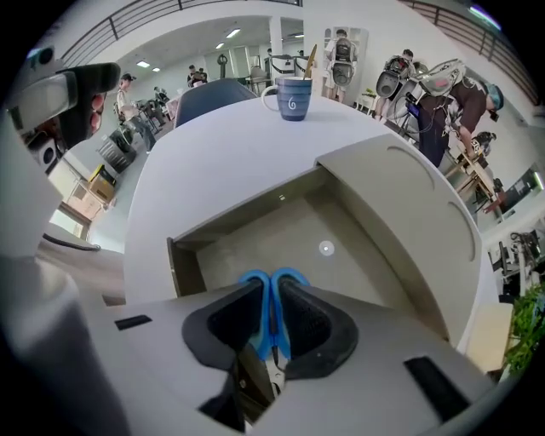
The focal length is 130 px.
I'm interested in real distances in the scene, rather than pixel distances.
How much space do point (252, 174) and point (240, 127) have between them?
169 millimetres

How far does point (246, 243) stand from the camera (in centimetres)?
12.1

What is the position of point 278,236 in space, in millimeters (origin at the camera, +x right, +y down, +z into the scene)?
(5, 16, 122)

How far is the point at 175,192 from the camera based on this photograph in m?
0.17

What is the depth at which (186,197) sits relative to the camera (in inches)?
6.32

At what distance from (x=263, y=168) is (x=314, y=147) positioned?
3.78 inches

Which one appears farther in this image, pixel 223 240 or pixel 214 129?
pixel 214 129

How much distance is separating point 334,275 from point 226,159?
0.22 metres

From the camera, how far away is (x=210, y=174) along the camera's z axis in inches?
6.99

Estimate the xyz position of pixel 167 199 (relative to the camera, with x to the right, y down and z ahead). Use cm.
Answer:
(-16.2, -3.0, 16.2)

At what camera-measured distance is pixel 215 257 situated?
0.12m

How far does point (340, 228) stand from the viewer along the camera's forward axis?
0.12 metres

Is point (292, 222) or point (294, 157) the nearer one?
point (292, 222)

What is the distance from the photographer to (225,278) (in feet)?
0.40

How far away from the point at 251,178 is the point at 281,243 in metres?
0.10

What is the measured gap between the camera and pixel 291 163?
0.17m

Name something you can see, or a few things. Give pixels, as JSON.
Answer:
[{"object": "blue scissors", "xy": [265, 305]}, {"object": "box", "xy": [184, 264]}]
